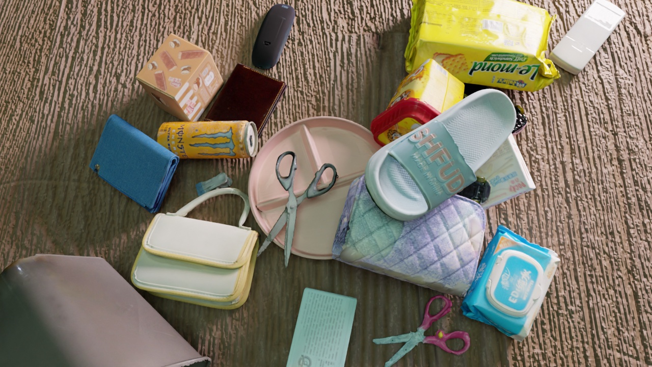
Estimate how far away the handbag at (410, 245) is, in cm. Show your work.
Edges: (342, 213), (480, 252)
Physical span across the line of sight ≈ 20.1 cm
Apparent span = sqrt((480 - 342)^2 + (252 - 213)^2) = 143 px
Focal length ≈ 470 px
Distance = focal length * physical span / apparent span = 470 * 20.1 / 143 = 66.1 cm
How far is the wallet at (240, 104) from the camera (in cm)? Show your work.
Edges: (240, 63), (210, 120)
Physical span across the line of sight ≈ 10.8 cm
Apparent span = sqrt((240 - 210)^2 + (120 - 63)^2) = 64 px
Distance = focal length * physical span / apparent span = 470 * 10.8 / 64 = 79.3 cm
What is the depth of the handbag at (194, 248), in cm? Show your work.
Edges: (138, 252), (257, 251)
Physical span across the line of sight ≈ 17.5 cm
Apparent span = sqrt((257 - 138)^2 + (252 - 251)^2) = 119 px
Distance = focal length * physical span / apparent span = 470 * 17.5 / 119 = 69.1 cm
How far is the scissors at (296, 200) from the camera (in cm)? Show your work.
Edges: (291, 151), (258, 256)
Physical span across the line of sight ≈ 16.3 cm
Apparent span = sqrt((291 - 258)^2 + (256 - 151)^2) = 110 px
Distance = focal length * physical span / apparent span = 470 * 16.3 / 110 = 69.6 cm
